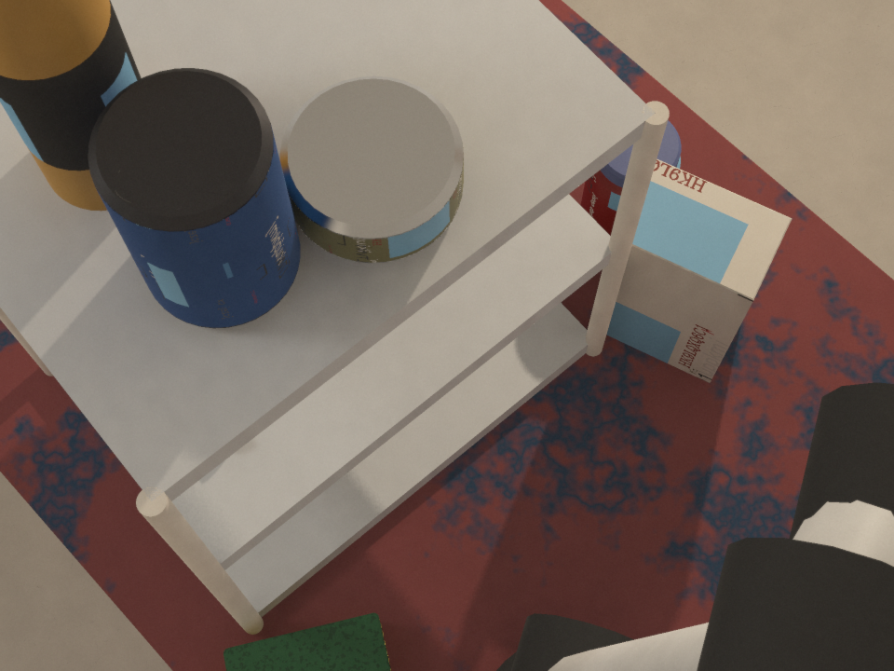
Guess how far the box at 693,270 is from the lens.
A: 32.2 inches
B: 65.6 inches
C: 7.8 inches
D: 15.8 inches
A
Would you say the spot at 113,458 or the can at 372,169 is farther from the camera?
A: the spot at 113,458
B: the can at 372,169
A
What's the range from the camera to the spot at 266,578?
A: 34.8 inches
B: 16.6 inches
A
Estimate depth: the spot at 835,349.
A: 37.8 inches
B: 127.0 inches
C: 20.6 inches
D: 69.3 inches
A
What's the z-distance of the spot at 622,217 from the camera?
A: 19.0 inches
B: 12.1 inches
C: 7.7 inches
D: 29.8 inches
D
